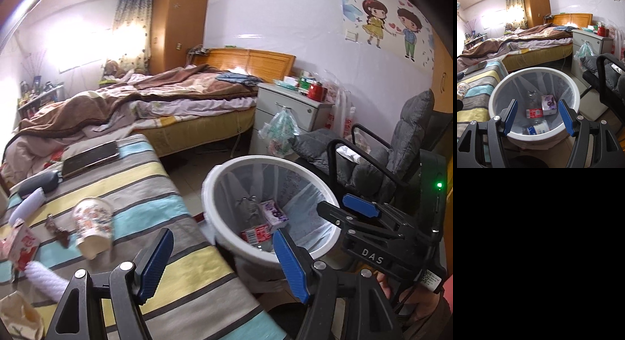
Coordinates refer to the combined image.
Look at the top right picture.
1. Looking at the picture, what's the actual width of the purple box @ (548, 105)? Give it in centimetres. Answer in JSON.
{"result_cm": 5.3}
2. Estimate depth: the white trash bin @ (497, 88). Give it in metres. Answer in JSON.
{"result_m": 0.241}
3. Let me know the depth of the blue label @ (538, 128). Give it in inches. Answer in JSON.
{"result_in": 8.9}
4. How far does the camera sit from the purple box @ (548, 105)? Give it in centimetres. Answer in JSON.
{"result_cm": 28.9}
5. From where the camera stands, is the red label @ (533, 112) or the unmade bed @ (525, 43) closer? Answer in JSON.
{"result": "red label"}
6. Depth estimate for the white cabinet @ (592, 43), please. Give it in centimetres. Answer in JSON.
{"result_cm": 57.4}
